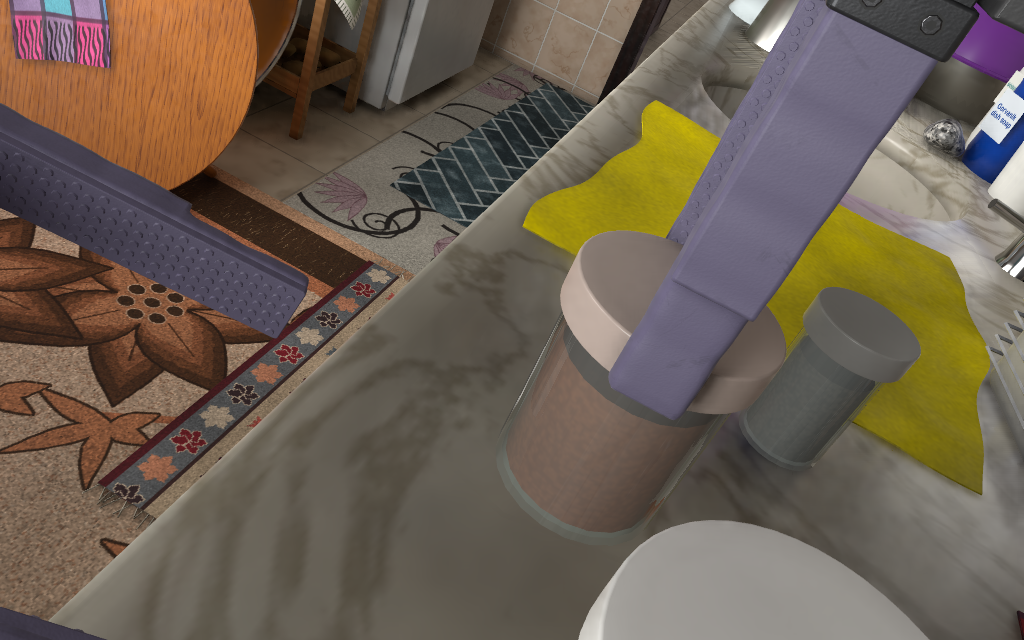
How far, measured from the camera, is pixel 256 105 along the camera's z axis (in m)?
2.486

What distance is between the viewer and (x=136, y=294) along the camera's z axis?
1.686m

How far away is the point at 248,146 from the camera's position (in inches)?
90.13

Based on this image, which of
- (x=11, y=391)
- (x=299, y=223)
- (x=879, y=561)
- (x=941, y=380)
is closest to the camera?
(x=879, y=561)

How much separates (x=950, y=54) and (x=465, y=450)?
0.900 ft

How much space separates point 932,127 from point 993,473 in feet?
2.486

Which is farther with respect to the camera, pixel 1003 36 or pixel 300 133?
pixel 300 133

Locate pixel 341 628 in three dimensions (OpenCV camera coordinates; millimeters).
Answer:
(-63, 114, 295)

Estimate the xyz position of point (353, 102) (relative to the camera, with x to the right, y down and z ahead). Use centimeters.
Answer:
(-52.3, -71.8, 263.9)

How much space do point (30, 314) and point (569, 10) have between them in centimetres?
252.3

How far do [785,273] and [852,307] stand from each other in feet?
0.863

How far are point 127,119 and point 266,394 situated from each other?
2.400 feet

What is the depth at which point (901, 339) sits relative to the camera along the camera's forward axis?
425mm

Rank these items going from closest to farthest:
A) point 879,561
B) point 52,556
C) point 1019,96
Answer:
point 879,561 < point 1019,96 < point 52,556

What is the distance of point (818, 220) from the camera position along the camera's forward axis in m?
0.190

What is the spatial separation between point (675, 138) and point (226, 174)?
5.345 ft

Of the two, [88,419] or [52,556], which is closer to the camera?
[52,556]

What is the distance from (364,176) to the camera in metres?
2.376

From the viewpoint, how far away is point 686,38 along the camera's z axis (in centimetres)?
114.8

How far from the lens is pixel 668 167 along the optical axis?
29.42 inches

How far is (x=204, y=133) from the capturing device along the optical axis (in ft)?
6.041

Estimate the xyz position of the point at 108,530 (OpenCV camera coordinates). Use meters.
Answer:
(-0.642, 0.335, 1.272)

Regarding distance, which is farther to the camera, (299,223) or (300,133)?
(300,133)
